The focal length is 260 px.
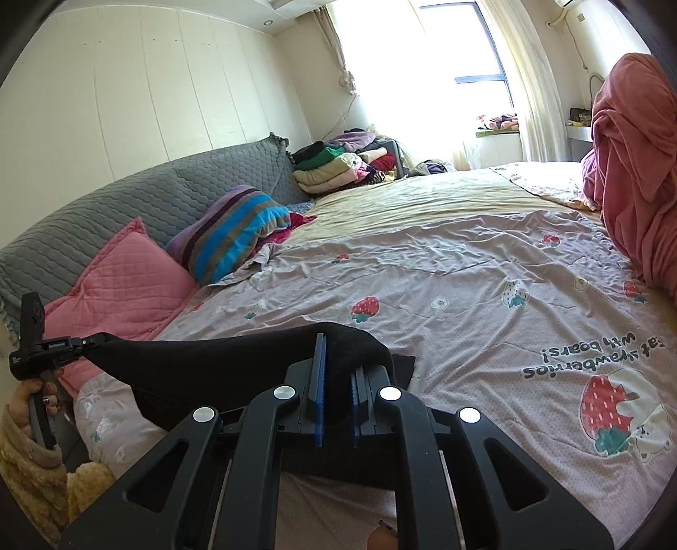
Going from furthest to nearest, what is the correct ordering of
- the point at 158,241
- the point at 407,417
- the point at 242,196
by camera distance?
the point at 242,196 → the point at 158,241 → the point at 407,417

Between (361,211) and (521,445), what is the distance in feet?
3.720

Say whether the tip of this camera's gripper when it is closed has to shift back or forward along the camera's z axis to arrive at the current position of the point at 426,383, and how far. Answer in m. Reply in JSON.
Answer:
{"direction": "forward", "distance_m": 0.186}

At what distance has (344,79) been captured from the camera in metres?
2.189

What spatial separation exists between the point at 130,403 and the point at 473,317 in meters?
0.728

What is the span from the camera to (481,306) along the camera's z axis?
40.0 centimetres

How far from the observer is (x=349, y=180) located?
6.142 feet

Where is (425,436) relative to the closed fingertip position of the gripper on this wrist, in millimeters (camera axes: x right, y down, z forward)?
(22, 5, -73)

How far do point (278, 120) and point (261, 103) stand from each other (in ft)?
0.891

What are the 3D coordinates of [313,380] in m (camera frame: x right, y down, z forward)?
(-0.008, 0.035, 0.083)

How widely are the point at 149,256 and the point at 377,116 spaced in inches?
101.97

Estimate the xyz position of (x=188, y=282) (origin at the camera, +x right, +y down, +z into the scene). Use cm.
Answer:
(-56.1, 1.7, 87.6)

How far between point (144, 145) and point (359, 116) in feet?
7.209

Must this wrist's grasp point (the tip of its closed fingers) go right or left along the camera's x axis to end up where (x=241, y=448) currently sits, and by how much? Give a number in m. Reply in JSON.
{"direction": "left", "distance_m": 0.025}

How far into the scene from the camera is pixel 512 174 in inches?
43.11

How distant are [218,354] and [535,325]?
417 mm

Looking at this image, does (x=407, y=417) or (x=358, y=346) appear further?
(x=358, y=346)

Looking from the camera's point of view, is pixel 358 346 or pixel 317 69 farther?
pixel 317 69

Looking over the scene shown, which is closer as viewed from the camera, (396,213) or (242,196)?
(396,213)

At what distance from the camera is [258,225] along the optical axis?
3.399 ft

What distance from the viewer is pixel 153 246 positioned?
0.848 meters

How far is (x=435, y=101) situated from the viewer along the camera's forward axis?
2136 millimetres

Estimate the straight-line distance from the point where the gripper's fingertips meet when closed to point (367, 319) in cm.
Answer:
36.7

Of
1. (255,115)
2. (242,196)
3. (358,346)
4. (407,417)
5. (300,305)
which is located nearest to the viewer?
(407,417)

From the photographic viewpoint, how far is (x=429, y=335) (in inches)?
15.26

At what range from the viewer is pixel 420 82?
6.812ft

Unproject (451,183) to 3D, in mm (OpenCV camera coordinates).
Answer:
(617, -502, 1226)
